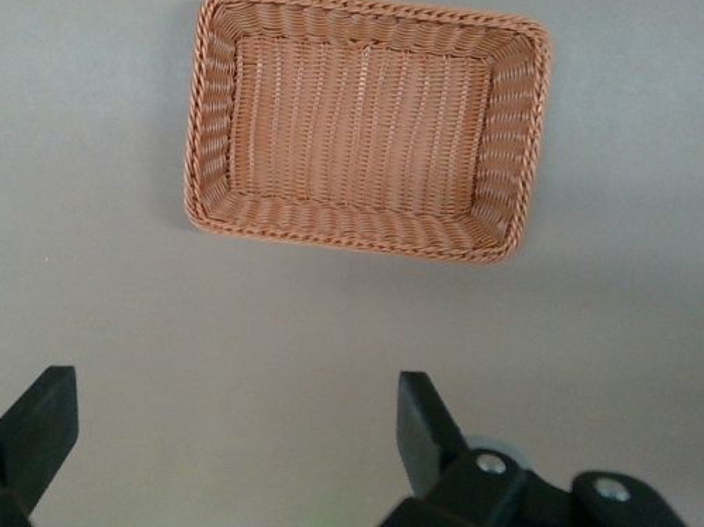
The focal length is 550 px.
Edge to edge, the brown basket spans 243 millimetres.
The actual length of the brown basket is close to 345 millimetres.
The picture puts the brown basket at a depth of 598 millimetres.
